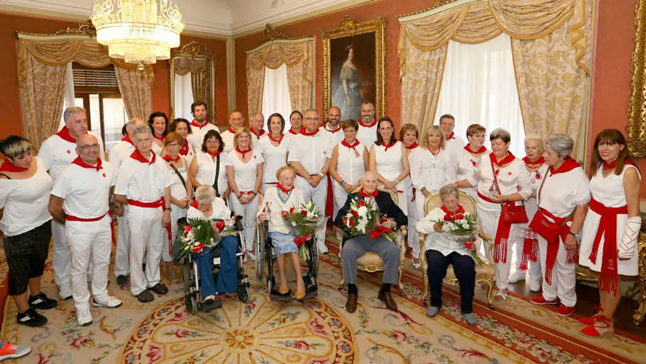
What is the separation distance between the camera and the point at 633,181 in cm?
358

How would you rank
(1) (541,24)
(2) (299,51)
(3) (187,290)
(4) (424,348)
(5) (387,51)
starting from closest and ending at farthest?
(4) (424,348)
(3) (187,290)
(1) (541,24)
(5) (387,51)
(2) (299,51)

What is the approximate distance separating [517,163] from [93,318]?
4658mm

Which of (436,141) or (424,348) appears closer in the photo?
(424,348)

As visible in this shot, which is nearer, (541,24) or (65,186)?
(65,186)

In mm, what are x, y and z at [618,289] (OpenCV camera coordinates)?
(2661, 971, 3785)

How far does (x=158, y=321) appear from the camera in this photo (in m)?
4.12

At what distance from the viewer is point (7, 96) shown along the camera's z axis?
7.85 metres

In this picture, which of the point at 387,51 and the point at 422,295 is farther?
the point at 387,51

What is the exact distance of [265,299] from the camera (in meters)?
4.60

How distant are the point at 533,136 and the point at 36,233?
16.6 ft

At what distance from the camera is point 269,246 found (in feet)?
14.7

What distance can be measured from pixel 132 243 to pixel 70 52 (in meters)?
5.89

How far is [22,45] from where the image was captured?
7.84 metres

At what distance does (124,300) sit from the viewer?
179 inches

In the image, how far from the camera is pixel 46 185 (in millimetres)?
3920

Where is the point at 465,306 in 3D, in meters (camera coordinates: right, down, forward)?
(1.37, 1.20, 4.05)

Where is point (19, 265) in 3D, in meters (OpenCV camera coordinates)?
(-2.78, 0.76, 3.86)

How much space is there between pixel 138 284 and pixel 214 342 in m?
1.35

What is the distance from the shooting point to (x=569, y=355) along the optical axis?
3.48 metres

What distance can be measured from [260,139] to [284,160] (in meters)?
0.46

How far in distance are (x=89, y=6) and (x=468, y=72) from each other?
759 centimetres

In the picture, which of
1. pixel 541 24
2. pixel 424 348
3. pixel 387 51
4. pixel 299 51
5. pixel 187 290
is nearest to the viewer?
pixel 424 348
